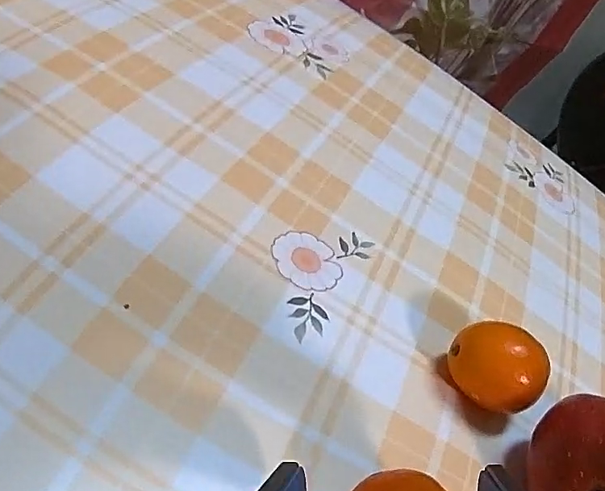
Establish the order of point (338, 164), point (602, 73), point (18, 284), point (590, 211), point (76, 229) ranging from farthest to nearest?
point (602, 73) → point (590, 211) → point (338, 164) → point (76, 229) → point (18, 284)

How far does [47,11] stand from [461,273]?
0.25m

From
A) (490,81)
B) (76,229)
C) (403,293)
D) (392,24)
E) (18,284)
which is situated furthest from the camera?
(490,81)

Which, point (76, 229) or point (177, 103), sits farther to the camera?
point (177, 103)

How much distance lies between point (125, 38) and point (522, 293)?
24.3 centimetres

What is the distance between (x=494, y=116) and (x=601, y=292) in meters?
0.16

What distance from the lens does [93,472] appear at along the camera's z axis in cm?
15.3

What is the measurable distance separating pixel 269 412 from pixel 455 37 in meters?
0.76

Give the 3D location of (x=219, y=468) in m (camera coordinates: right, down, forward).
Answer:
(-0.026, 0.065, 0.171)

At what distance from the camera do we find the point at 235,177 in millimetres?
257

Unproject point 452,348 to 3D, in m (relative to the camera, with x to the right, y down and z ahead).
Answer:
(0.058, 0.040, 0.227)

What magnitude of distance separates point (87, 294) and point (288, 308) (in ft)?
0.24

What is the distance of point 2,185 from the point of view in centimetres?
20.3

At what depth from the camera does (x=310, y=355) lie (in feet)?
0.70

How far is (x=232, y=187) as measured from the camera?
25.3 centimetres

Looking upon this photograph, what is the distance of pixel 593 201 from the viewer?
420 millimetres

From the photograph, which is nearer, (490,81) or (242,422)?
(242,422)

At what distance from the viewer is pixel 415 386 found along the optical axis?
22.3cm

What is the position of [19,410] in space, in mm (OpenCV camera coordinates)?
(-82, 44, 155)

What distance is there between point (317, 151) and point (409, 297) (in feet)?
0.29

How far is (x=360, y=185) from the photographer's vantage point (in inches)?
11.51

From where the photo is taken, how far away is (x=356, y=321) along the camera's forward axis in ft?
0.76
